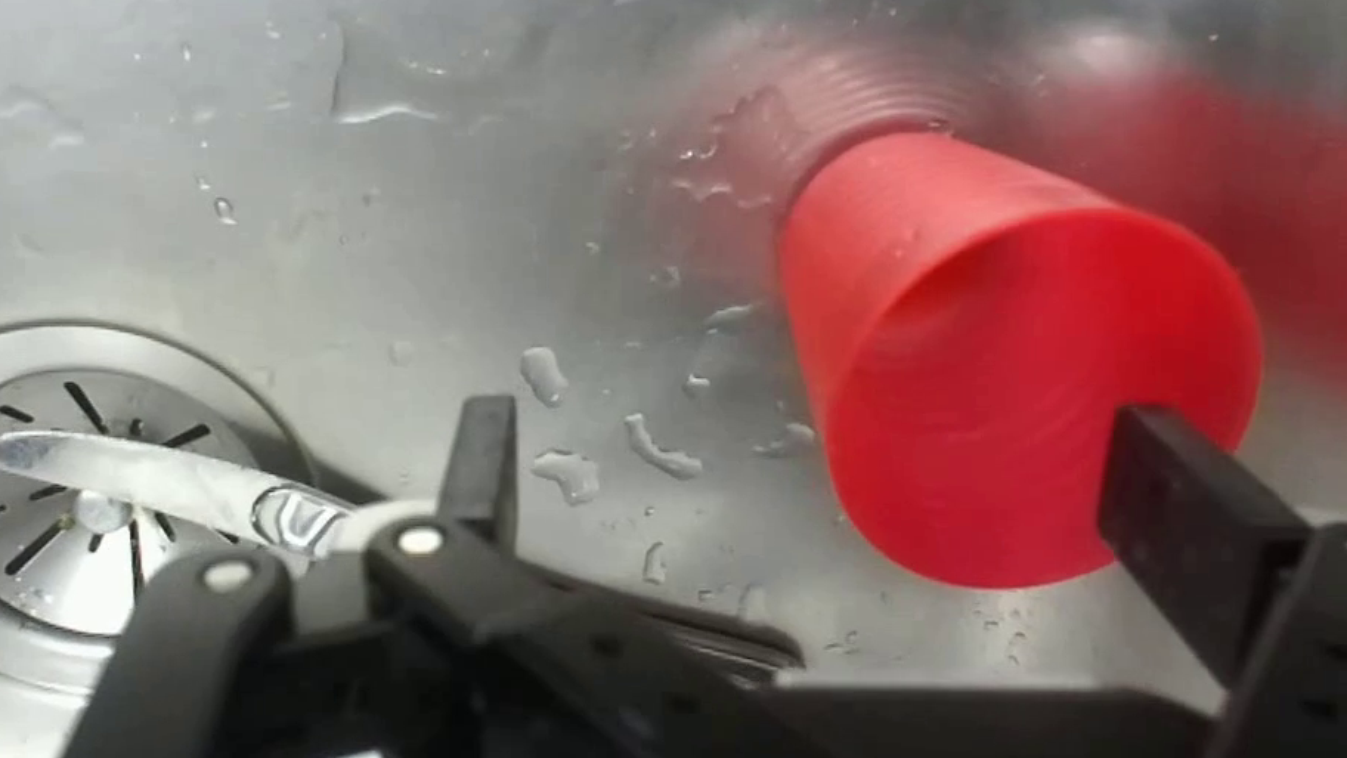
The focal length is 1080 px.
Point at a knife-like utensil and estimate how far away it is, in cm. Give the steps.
Position in the image: (245, 503)
Opposite edges: (3, 435), (335, 529)
Apparent size = sqrt((335 - 3)^2 + (529 - 435)^2) = 345 px
Real size ≈ 8.4 cm
Depth = focal length * real size / apparent size = 1080 * 8.4 / 345 = 26.3 cm
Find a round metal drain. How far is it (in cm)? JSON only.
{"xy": [16, 562], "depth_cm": 28.8}
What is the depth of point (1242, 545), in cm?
12.7
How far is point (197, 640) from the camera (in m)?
0.097
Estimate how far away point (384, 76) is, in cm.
23.9
